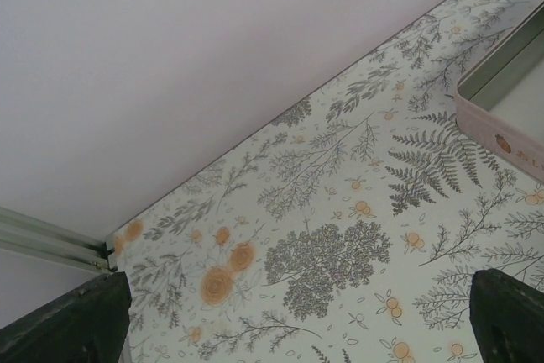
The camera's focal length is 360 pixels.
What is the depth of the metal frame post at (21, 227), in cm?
39.8
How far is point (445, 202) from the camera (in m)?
0.337
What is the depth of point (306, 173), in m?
0.414
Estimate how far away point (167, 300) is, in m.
0.409
